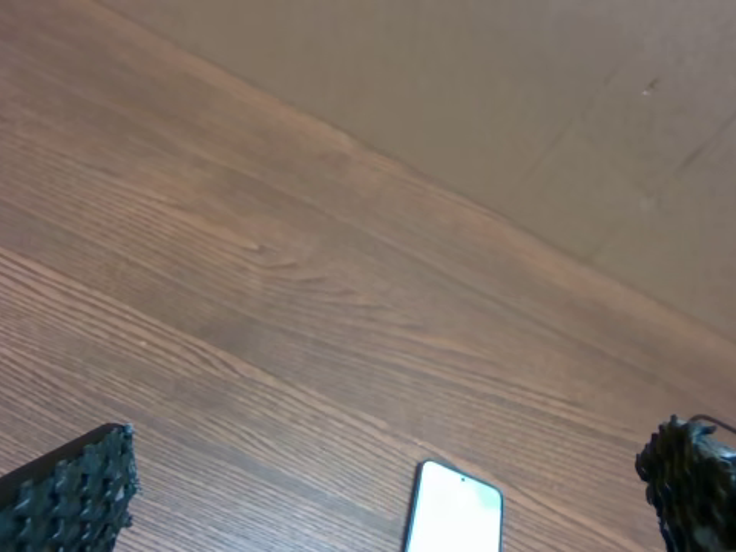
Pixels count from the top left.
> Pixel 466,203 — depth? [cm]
67.0 cm
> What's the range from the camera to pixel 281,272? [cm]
46.8 cm
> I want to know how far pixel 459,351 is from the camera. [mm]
493 mm
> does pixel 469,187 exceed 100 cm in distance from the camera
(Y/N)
N
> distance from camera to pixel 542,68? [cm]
55.5 cm
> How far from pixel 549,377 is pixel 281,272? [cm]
30.0 cm
